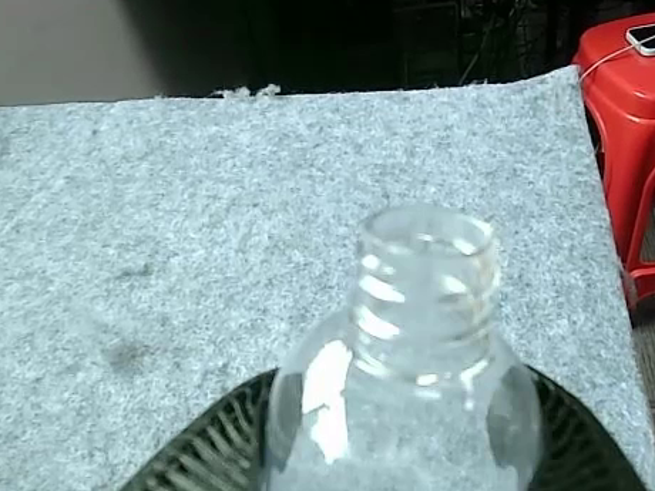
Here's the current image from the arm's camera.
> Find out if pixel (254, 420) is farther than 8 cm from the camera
yes
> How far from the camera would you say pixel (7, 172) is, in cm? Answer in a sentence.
The camera is separated from pixel (7, 172) by 39.1 cm.
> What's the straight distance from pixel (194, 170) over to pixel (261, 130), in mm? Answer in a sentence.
Pixel (261, 130) lies at a distance from pixel (194, 170) of about 48 mm.
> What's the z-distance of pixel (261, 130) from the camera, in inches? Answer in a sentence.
From the viewpoint of this photo, pixel (261, 130) is 15.1 in away.
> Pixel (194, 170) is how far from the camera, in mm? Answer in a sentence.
From where the picture was taken, pixel (194, 170) is about 362 mm away.
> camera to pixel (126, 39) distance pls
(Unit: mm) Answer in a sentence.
Seen from the camera, pixel (126, 39) lies at a depth of 1089 mm.
